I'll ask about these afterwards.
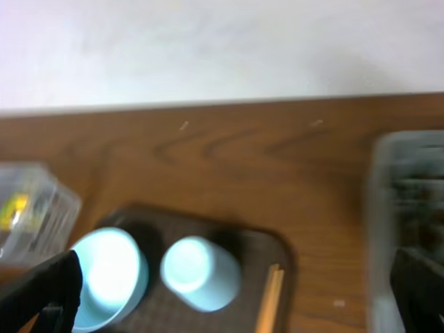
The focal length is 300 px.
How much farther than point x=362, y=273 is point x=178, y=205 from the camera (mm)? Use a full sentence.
The depth of point x=178, y=205 exceeds that of point x=362, y=273 by 122 mm.

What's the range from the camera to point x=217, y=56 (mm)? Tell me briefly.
The range from the camera to point x=217, y=56 is 453 mm.

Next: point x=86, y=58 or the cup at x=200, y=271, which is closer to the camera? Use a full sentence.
Between point x=86, y=58 and the cup at x=200, y=271, the one closer to the camera is the cup at x=200, y=271.

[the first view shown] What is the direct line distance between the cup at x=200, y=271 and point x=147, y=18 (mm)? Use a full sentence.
Going straight from the cup at x=200, y=271 to point x=147, y=18 covers 342 mm.

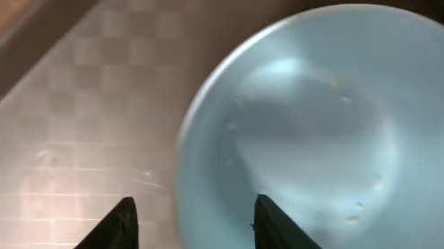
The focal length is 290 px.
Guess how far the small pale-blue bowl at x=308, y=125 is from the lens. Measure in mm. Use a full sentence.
Along the camera's viewing axis, the small pale-blue bowl at x=308, y=125 is 140 mm out.

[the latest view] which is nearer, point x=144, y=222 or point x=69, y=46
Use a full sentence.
The nearer to the camera, of point x=144, y=222 and point x=69, y=46, is point x=144, y=222.

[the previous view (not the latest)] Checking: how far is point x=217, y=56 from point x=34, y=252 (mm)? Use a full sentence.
Measured point to point, point x=217, y=56 and point x=34, y=252 are 375 mm apart.

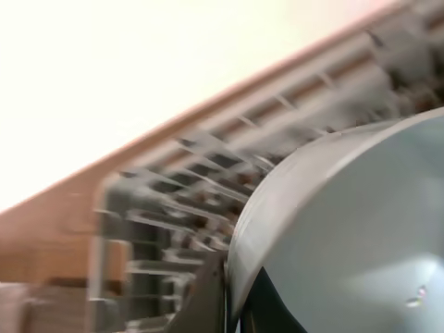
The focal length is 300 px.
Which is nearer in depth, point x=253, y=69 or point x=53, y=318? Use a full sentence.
For point x=253, y=69 versus point x=53, y=318, closer to the camera is point x=253, y=69.

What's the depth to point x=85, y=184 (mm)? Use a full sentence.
By my estimate, point x=85, y=184 is 597 mm from the camera.

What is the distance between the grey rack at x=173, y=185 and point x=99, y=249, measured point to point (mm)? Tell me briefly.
Straight-line distance, the grey rack at x=173, y=185 to point x=99, y=249: 112 mm.

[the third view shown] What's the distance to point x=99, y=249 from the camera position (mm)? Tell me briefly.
The camera depth at point x=99, y=249 is 334 mm.

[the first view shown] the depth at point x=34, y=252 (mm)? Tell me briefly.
The camera sees point x=34, y=252 at a depth of 418 mm.

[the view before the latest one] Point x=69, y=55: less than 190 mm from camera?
yes

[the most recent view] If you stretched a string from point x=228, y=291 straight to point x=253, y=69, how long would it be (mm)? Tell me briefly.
As the crow flies, point x=228, y=291 to point x=253, y=69 is 357 mm.

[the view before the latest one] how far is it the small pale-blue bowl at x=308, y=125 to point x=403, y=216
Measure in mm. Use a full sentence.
The segment joining the small pale-blue bowl at x=308, y=125 and point x=403, y=216 has a length of 59 mm.

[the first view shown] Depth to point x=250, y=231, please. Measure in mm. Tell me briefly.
The range from the camera to point x=250, y=231 is 397 mm.

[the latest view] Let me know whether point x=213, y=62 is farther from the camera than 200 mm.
yes

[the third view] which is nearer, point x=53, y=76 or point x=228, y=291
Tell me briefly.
Depth-wise, of point x=53, y=76 and point x=228, y=291, the nearer is point x=228, y=291.

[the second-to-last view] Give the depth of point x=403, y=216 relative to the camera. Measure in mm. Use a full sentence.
From where the picture was taken, point x=403, y=216 is about 139 mm away.

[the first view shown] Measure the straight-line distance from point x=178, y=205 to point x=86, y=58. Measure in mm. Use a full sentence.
Point x=86, y=58 lies at a distance from point x=178, y=205 of about 294 mm.

